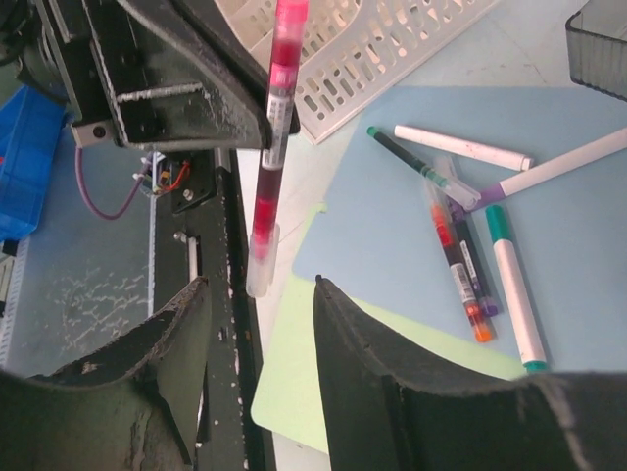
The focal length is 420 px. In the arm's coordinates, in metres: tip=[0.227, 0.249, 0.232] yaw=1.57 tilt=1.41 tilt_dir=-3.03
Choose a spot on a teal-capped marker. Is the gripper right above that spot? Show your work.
Teal-capped marker: at (532, 353)
Going straight down, the gripper lands at: (427, 371)
Offset right in the picture ≈ 0.069 m
Offset up in the picture ≈ 0.001 m
Picture right, in the arm's axes = (cos(yaw), sin(yaw)) = (cos(1.57), sin(1.57)) = (0.001, 1.000)
Picture up, in the arm's axes = (-sin(yaw), cos(yaw)) = (-1.000, 0.001)
Move = offset right × picture right + offset up × picture up = 0.069 × (0.001, 1.000) + 0.001 × (-1.000, 0.001) = (-0.001, 0.069) m
Goal = tip + move = (0.227, 0.249) + (-0.001, 0.069) = (0.226, 0.318) m
Distance to move = √((-0.001)² + 0.069²) = 0.069 m
Lined up (within 0.02 m)? 0.069 ≥ 0.02, so no
